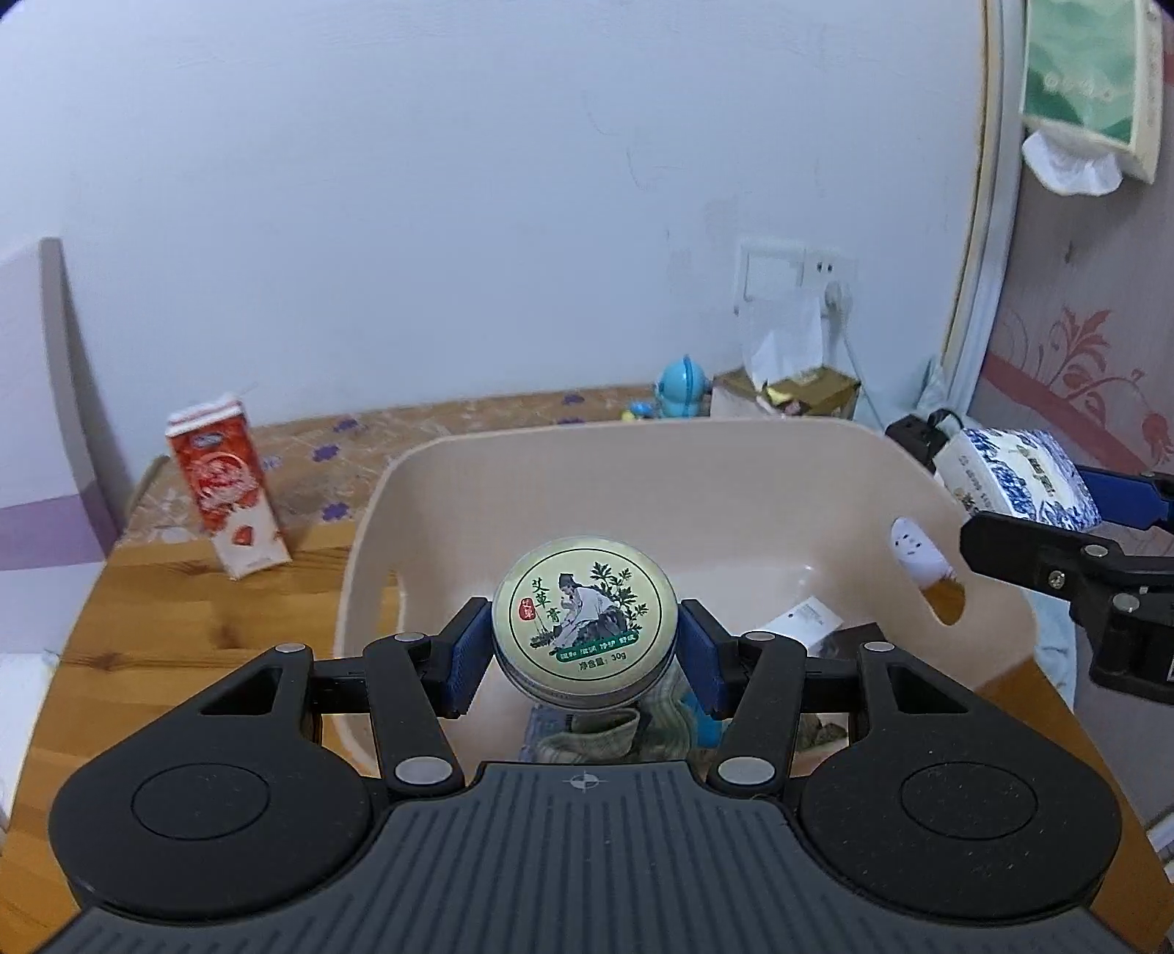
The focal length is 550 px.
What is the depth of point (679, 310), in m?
0.597
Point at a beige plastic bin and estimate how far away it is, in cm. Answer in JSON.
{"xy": [756, 518], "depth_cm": 35.4}
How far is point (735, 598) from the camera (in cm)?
35.3
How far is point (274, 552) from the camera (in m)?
0.365
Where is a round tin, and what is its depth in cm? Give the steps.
Location: (585, 614)
Opposite edges: (493, 623), (676, 623)
Size in pixels = 676 − 493 = 183 px
Actual size ≈ 4.6 cm
Depth = focal length × actual size ÷ size in pixels = 550 × 4.6 ÷ 183 = 13.8 cm
